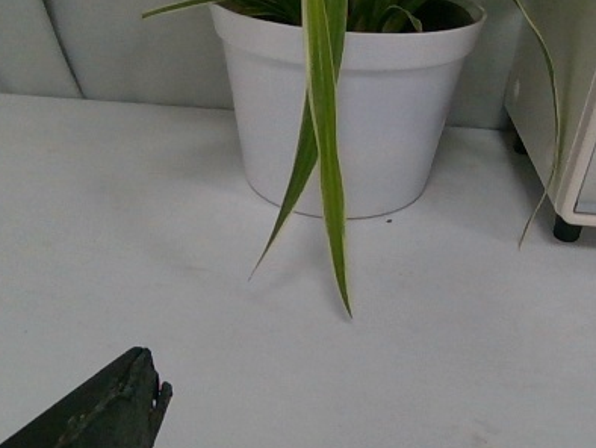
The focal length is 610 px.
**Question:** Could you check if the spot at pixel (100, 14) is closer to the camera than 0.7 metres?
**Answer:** yes

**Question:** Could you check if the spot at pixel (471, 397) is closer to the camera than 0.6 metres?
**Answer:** yes

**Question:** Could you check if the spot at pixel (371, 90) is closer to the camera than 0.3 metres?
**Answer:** no

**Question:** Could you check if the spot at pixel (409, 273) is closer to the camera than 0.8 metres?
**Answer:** yes

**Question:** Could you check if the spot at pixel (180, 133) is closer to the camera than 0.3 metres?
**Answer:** no

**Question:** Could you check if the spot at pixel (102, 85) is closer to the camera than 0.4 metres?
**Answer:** no

